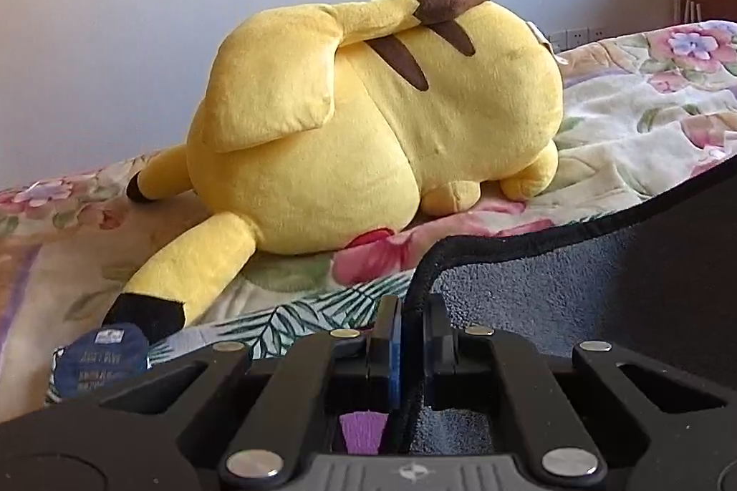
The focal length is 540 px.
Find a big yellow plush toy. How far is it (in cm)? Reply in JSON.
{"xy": [337, 122], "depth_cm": 45.8}
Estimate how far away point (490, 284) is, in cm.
16.4
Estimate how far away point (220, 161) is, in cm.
43.6
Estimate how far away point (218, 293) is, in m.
0.410
